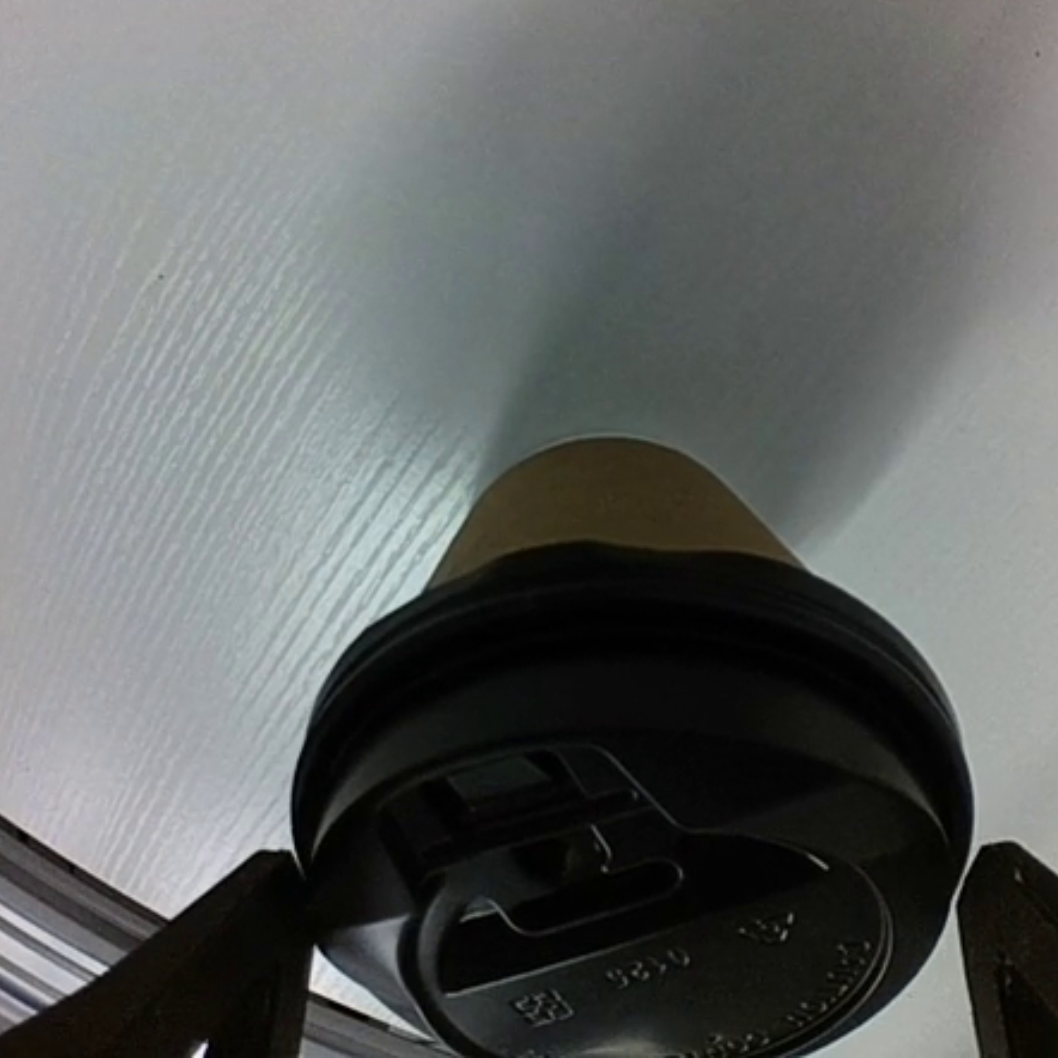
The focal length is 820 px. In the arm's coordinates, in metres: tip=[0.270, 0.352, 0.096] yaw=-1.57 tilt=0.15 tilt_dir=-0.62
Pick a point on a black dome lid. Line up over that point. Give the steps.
Black dome lid: pixel (635, 831)
Spot straight below the gripper: (635, 905)
Gap right in the picture: about -0.001 m
Gap up in the picture: about 0.023 m
Picture right, in the arm's axes = (cos(yaw), sin(yaw)) = (cos(-1.57), sin(-1.57)) = (0.001, -1.000)
Picture up, in the arm's axes = (-sin(yaw), cos(yaw)) = (1.000, 0.001)
Move = gap right * picture right + gap up * picture up = -0.001 * (0.001, -1.000) + 0.023 * (1.000, 0.001) = (0.023, 0.001) m
Goal = tip + move = (0.270, 0.352) + (0.023, 0.001) = (0.293, 0.353) m
Distance to move = sqrt(0.023^2 + 0.001^2) = 0.023 m
Lined up to begin with (within 0.02 m)? 0.023 >= 0.02, so no
